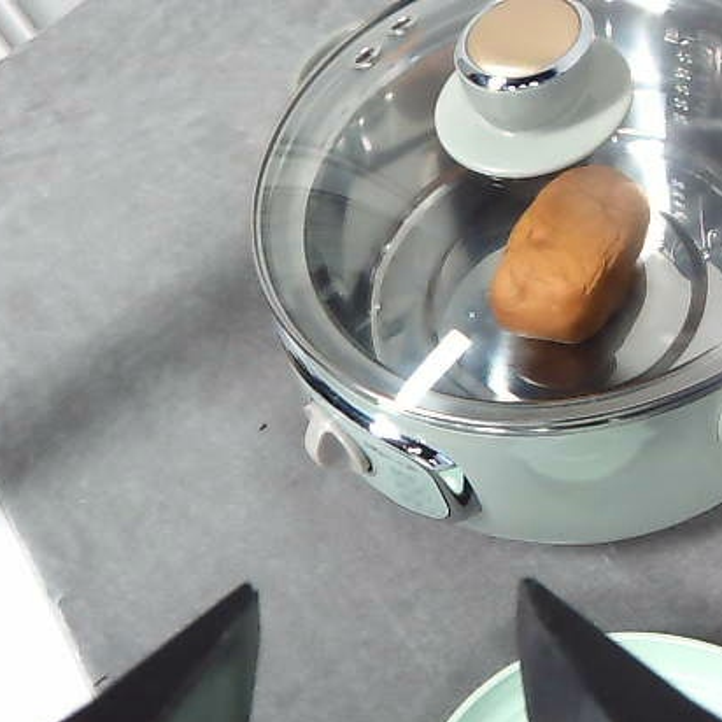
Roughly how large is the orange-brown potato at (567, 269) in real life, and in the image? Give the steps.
Actual span ≈ 8.2 cm
Endpoints: (541, 337), (607, 168)
Span in pixels = √((607 - 541)² + (337 - 168)²) = 181 px
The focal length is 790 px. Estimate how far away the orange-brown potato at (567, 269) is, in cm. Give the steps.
Distance = focal length · actual span / span in pixels = 790 · 8.2 / 181 = 35.8 cm
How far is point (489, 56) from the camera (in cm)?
26.6
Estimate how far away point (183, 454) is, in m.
0.464
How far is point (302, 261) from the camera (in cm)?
34.2
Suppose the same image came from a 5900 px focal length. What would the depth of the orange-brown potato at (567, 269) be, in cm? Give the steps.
Distance = focal length · actual span / span in pixels = 5900 · 8.2 / 181 = 267.3 cm
